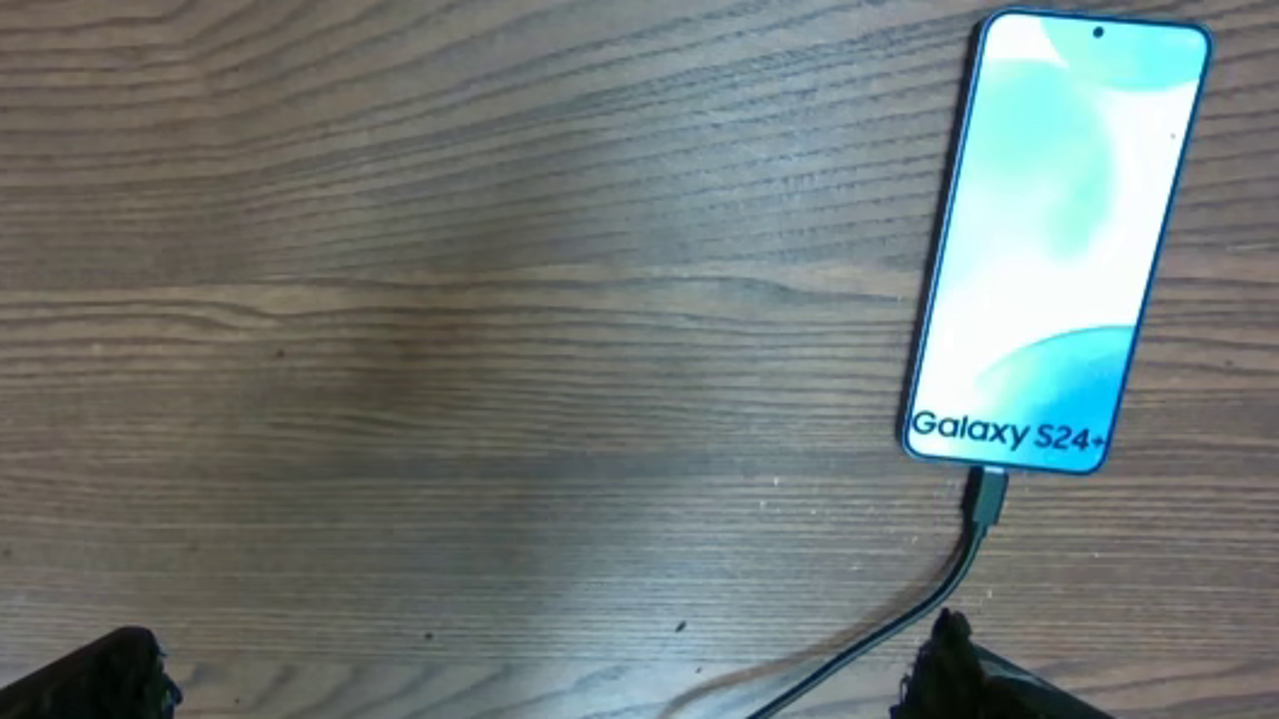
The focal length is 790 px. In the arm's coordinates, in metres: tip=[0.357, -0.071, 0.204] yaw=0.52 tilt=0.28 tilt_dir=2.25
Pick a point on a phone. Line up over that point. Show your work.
Phone: pixel (1087, 80)
Going straight down, the gripper lands at: (573, 387)
Error right in the image: about 0.173 m
Error up in the image: about 0.112 m
Image right, in the arm's axes = (cos(yaw), sin(yaw)) = (cos(0.52), sin(0.52)) = (0.868, 0.497)
Image up, in the arm's axes = (-sin(yaw), cos(yaw)) = (-0.497, 0.868)
Move = error right * image right + error up * image up = 0.173 * (0.868, 0.497) + 0.112 * (-0.497, 0.868) = (0.095, 0.183) m
Target = tip + move = (0.357, -0.071) + (0.095, 0.183) = (0.452, 0.112) m
Length of the move = sqrt(0.095^2 + 0.183^2) = 0.206 m
Already lined up (within 0.02 m)? 0.206 >= 0.02, so no
